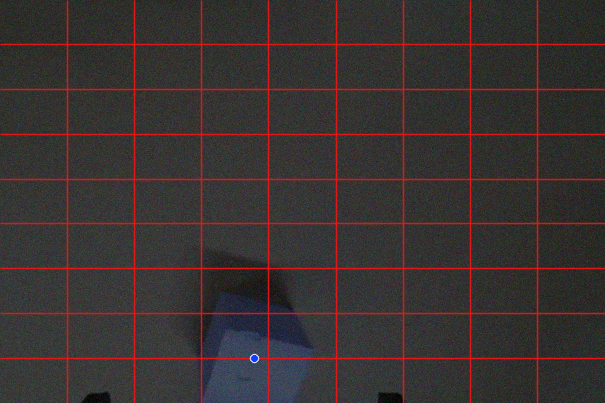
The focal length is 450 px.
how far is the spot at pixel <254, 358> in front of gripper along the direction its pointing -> 12.2 cm.
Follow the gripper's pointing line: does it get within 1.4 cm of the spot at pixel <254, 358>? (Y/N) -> N.
